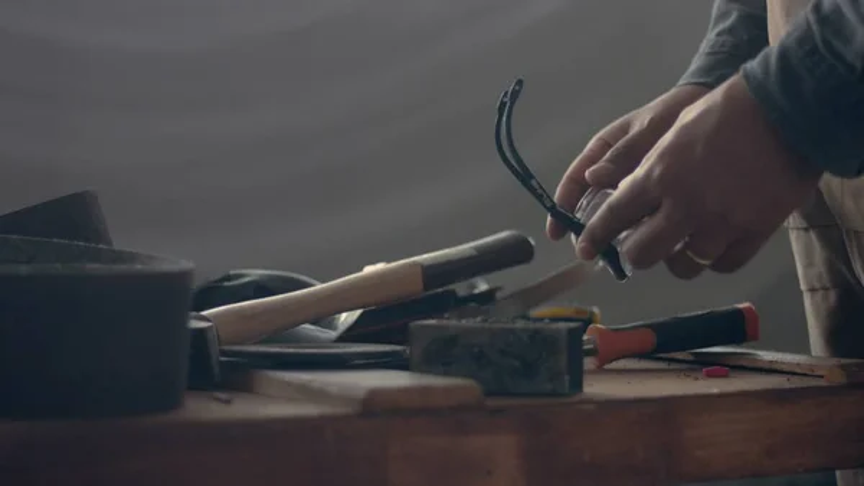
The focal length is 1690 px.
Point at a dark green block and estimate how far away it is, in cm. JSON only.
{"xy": [501, 354], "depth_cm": 112.9}
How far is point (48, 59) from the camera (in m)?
1.841
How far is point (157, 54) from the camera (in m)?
1.889
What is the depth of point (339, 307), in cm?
132.0
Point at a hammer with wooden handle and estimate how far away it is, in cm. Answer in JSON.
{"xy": [372, 286], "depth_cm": 132.0}
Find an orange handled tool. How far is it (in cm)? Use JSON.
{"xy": [673, 333], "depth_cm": 133.1}
